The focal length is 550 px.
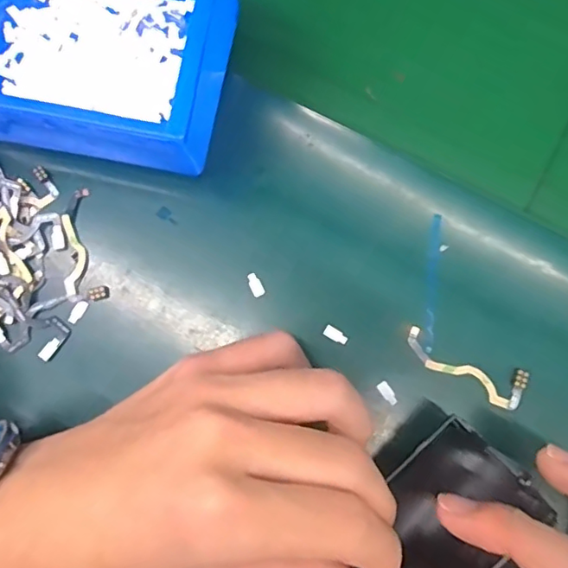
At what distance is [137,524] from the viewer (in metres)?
0.17

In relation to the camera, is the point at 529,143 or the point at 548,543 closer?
the point at 548,543

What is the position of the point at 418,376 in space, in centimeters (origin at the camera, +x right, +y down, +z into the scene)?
(5.9, 4.0, 24.6)

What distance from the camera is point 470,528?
0.19 m

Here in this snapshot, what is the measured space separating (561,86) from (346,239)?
0.453 feet

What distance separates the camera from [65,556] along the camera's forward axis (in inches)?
7.02

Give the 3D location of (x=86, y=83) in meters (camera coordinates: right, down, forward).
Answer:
(-0.099, -0.100, 0.268)

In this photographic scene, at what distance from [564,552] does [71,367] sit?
0.20 m

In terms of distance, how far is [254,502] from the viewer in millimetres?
160

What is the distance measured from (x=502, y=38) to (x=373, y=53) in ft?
0.22

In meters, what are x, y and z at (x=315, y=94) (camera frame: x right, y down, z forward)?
(0.015, -0.093, 0.268)

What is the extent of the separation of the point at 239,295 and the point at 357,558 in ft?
0.40

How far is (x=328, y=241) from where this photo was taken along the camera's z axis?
0.25 m

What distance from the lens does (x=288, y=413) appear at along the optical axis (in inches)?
7.40

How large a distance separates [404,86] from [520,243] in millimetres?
98

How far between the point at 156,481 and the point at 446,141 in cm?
20.4

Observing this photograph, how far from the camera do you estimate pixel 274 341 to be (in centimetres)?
21.4

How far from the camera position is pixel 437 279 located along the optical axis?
0.820ft

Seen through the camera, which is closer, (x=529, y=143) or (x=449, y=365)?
(x=449, y=365)

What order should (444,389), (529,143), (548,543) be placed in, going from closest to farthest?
(548,543) → (444,389) → (529,143)

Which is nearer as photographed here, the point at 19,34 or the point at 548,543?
the point at 548,543

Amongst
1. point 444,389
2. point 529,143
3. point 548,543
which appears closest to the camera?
point 548,543

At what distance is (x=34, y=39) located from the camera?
10.46 inches
